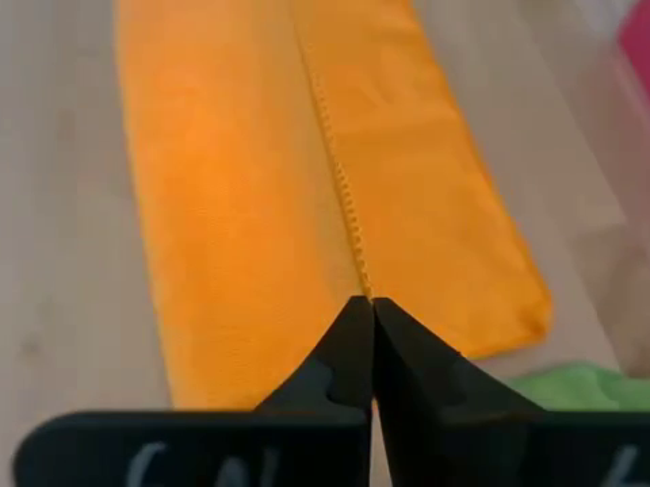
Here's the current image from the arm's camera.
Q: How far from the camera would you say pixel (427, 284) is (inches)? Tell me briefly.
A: Pixel (427, 284) is at a depth of 9.4 in.
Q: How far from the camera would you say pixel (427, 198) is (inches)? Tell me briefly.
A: Pixel (427, 198) is at a depth of 10.2 in.
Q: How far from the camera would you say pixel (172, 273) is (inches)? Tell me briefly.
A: Pixel (172, 273) is at a depth of 9.2 in.
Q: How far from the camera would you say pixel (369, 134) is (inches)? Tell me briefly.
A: Pixel (369, 134) is at a depth of 10.8 in.
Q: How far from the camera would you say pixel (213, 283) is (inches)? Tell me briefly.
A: Pixel (213, 283) is at a depth of 9.2 in.
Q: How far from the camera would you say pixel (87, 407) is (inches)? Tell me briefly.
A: Pixel (87, 407) is at a depth of 8.3 in.
